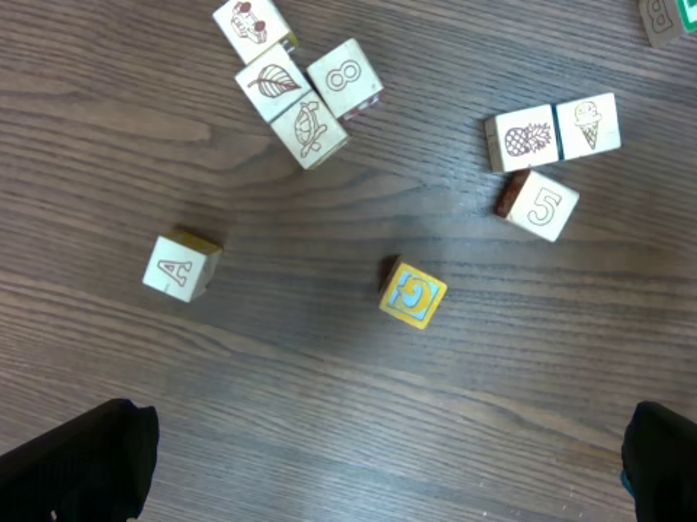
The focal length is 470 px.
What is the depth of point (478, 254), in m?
0.291
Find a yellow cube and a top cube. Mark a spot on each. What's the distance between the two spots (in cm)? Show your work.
Yellow cube: pixel (414, 292), depth ≈ 26.5 cm
Top cube: pixel (256, 41), depth ≈ 24.4 cm
Offset across the image ≈ 15.6 cm
Depth offset = 26.5 - 24.4 = 2.1 cm
Straight-line distance = √(offset across the image² + depth offset²) = √(15.6² + 2.1²) = 15.7 cm
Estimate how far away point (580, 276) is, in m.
0.291
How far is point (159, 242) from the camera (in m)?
0.265
